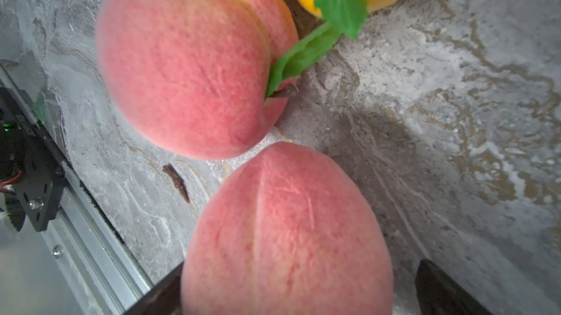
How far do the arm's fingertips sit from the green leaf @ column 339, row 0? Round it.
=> 9 cm
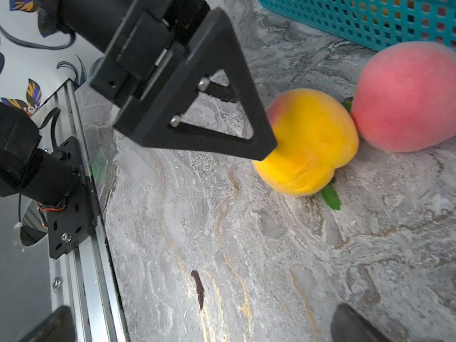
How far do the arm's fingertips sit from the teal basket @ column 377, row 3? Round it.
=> 26 cm
